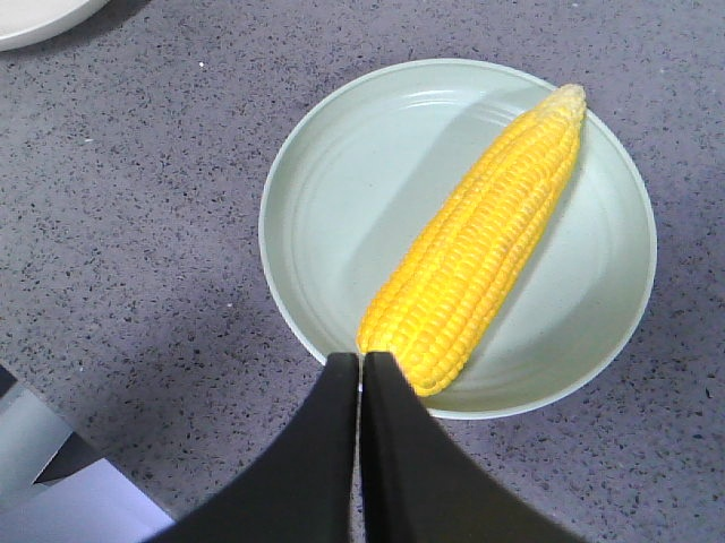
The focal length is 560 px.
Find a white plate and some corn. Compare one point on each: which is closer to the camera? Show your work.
White plate: pixel (370, 163), depth ≈ 31.6 cm
Corn: pixel (428, 316), depth ≈ 24.2 cm
Compare the depths: 24.2 < 31.6
Closer: corn
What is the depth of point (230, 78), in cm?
34.9
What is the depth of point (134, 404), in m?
0.28
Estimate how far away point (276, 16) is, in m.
0.37
